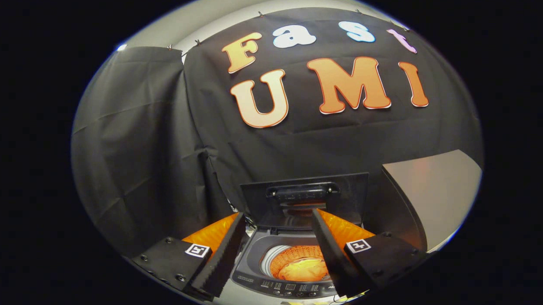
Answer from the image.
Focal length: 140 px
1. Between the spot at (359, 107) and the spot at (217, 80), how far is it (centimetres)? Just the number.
91.2
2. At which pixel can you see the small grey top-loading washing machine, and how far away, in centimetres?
(255, 260), 36.0 centimeters
